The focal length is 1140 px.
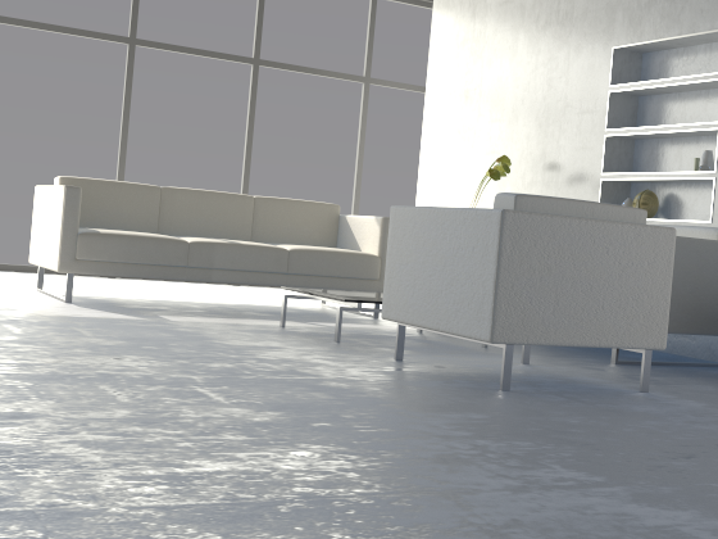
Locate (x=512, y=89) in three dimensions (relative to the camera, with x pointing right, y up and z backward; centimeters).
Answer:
(100, 117, -734)

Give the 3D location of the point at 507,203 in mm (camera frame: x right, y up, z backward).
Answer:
(498, 222, -3793)

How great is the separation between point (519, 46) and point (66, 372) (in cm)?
470

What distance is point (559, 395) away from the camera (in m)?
3.70

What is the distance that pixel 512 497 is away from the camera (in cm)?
213

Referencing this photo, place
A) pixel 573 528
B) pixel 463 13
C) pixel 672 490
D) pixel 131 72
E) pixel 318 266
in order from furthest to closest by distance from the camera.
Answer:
pixel 131 72 → pixel 463 13 → pixel 318 266 → pixel 672 490 → pixel 573 528

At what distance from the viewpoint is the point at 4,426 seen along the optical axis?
2.46 meters

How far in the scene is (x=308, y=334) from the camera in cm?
522

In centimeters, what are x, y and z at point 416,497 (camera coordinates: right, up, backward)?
(10, -41, -207)

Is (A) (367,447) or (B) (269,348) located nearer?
(A) (367,447)

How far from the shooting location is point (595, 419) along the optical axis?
3237mm

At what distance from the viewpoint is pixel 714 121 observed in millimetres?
5925

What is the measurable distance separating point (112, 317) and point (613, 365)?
2262mm

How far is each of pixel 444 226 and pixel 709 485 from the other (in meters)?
1.78

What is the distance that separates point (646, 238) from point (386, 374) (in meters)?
1.03

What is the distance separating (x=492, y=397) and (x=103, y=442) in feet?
4.91

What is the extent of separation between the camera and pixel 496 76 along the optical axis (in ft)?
24.7

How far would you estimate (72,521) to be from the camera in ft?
5.75

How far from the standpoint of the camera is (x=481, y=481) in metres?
2.25

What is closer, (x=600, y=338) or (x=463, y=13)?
(x=600, y=338)

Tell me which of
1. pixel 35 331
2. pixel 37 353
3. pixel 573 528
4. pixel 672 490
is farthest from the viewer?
pixel 35 331

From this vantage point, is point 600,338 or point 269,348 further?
point 269,348

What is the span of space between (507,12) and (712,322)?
311cm
